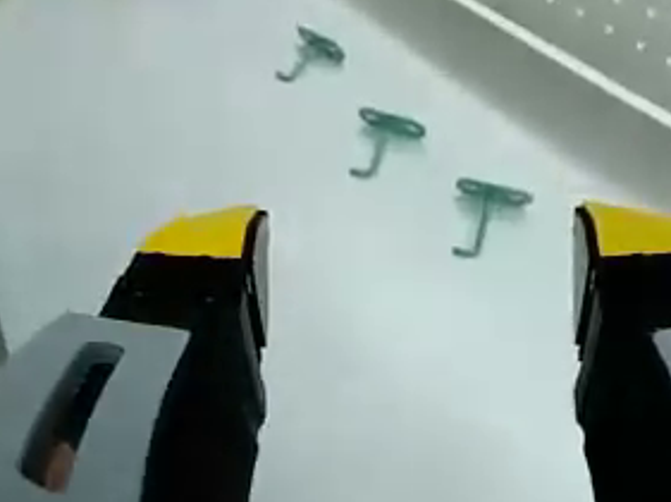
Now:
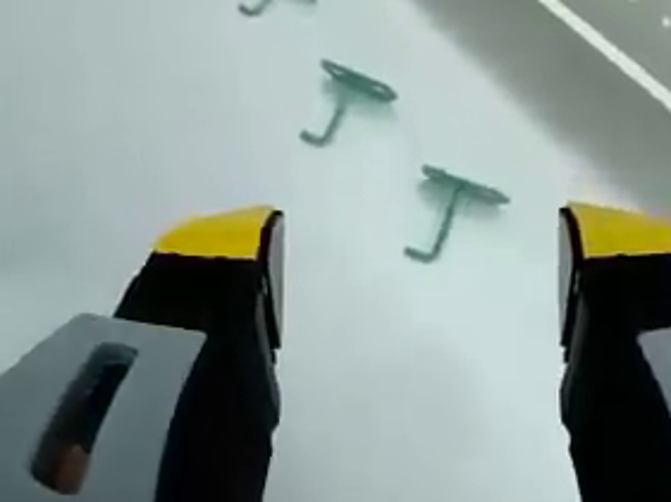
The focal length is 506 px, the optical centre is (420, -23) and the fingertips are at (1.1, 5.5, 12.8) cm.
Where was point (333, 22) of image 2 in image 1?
[359, 79]
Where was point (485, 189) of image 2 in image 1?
[512, 191]
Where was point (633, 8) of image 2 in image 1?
[613, 40]
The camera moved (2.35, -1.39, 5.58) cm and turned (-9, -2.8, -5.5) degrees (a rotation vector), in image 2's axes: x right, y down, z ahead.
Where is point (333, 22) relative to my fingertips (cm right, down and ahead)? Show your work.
Same point in image 1: (359, 79)
Lens distortion: small
With the camera's turn undone = (359, 79) rotated by (9, 2.8, 5.5) degrees = (379, -7)
Parallax in x = 379 - 333 = 46 px
Pixels from centre = 379 - 420 = -41 px
Depth = (focal length * move right - pixels from centre * move ahead) / parallax = (506 * 2.35 - (-41) * 5.58) / 46 = (1189.1 - (-228.78)) / 46 = 1417.88 / 46 = 30.8 cm
Right of the camera = (x - centre x) * depth / focal length = (333 - 420) * 30.8 / 506 = -5.3 cm
Down from the camera = (y - centre y) * depth / focal length = (22 - (-23)) * 30.8 / 506 = 2.7 cm
Offset = (right, down, depth) - fingertips = (-5.3, 2.7, 30.8) - (1.1, 5.5, 12.8) = (-6.4, -2.8, 18.0) cm
Between the fingers? no
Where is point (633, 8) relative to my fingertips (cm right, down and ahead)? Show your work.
Same point in image 1: (613, 40)
Lens distortion: too large to triangulate
Depth by eye: about 27.3 cm
Right of the camera: about 12.3 cm
Down from the camera: about 1.8 cm
Offset = (right, down, depth) - fingertips = (12.3, 1.8, 27.3) - (1.1, 5.5, 12.8) = (11.2, -3.7, 14.5) cm
Between the fingers? no
